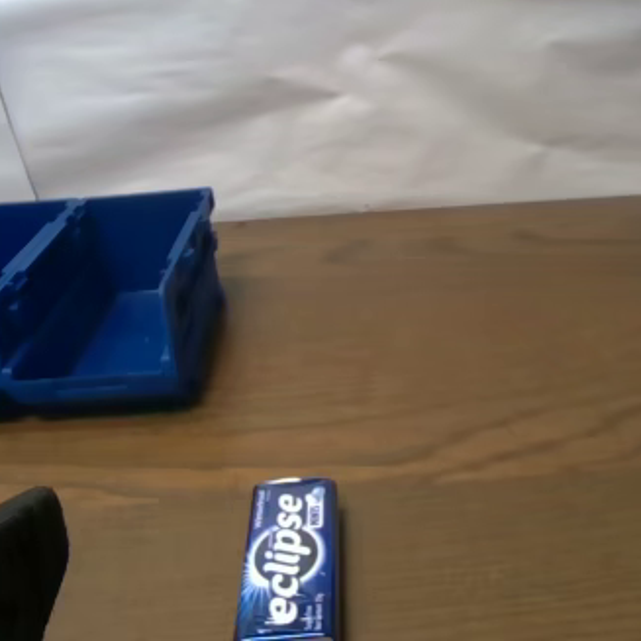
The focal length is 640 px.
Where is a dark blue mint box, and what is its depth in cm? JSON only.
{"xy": [289, 592], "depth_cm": 24.9}
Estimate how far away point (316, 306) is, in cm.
48.1
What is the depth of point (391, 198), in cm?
61.8
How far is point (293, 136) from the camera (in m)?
0.58
